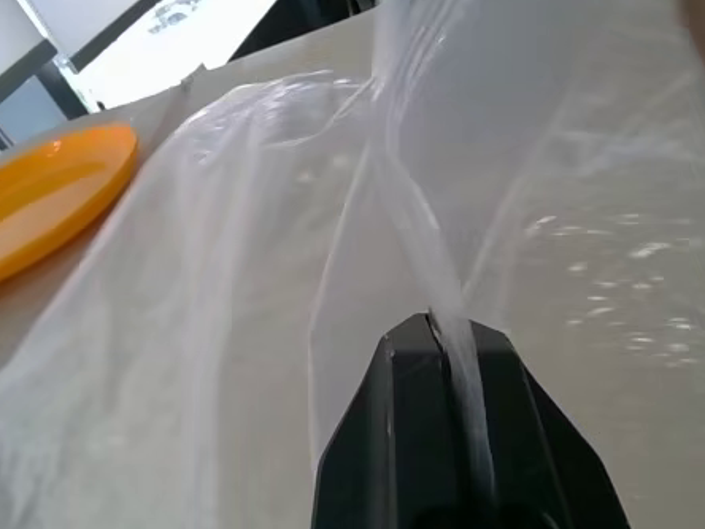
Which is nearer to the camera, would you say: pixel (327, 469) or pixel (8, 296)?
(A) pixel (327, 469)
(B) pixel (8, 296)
A
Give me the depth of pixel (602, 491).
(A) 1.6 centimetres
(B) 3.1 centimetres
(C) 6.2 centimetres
C
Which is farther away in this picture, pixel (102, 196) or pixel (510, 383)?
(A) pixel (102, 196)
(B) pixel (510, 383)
A
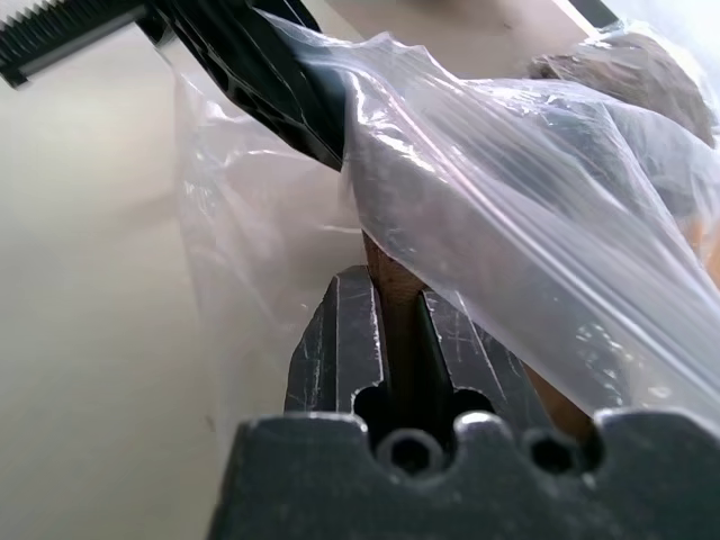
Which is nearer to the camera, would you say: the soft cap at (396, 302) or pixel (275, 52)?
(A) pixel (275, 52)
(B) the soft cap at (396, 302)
B
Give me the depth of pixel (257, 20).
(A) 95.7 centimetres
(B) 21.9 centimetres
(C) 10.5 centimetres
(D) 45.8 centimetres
C
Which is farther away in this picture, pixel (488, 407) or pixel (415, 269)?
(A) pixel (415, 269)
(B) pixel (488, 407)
A
